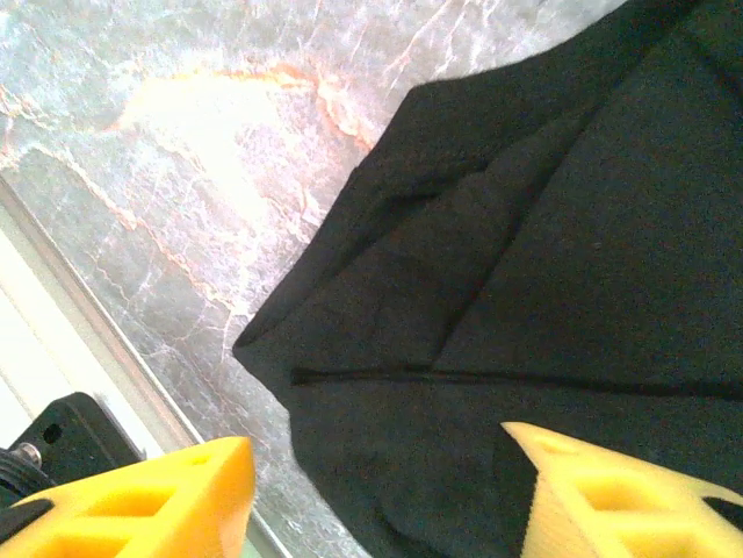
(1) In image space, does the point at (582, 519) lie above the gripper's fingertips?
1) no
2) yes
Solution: 1
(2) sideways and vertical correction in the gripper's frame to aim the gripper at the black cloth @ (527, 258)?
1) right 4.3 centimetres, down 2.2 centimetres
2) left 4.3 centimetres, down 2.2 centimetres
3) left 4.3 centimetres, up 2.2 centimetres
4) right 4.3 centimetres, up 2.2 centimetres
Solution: 4
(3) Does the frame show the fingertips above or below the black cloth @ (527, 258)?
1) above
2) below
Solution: 2
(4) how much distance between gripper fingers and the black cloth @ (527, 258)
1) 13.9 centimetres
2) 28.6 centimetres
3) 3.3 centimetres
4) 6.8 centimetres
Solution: 4
